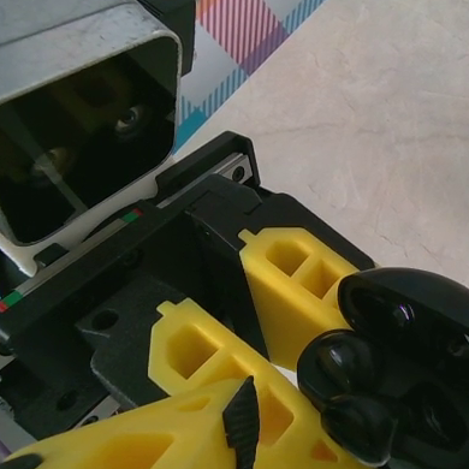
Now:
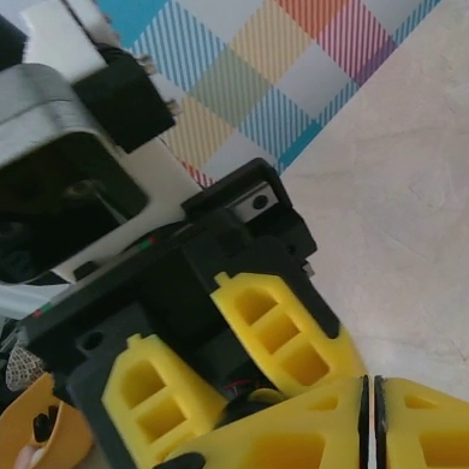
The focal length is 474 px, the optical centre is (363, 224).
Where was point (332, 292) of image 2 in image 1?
hidden
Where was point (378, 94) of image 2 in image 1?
[270, 84]
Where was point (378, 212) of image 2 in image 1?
hidden
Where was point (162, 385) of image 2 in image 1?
moved
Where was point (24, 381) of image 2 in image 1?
out of view
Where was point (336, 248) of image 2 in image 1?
hidden
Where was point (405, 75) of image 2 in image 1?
[300, 66]
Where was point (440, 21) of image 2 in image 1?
[335, 12]
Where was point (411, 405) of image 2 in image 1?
on the gripper
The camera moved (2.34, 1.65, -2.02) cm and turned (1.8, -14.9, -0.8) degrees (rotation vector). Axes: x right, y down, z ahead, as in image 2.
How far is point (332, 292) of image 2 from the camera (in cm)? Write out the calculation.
In image 1: hidden, so can't triangulate
Estimated depth ≈ 52.1 cm
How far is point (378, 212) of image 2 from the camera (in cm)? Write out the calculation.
In image 1: hidden, so can't triangulate
Estimated depth ≈ 53.5 cm
